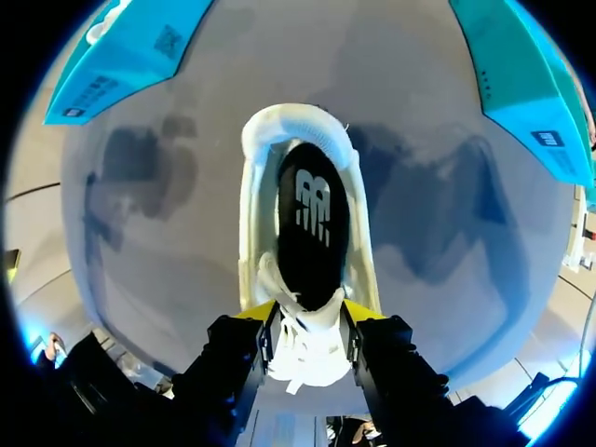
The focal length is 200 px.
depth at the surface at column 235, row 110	16.5 centimetres
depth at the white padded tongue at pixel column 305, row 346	14.6 centimetres
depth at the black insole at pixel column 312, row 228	15.3 centimetres
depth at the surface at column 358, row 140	17.2 centimetres
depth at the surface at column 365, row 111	16.4 centimetres
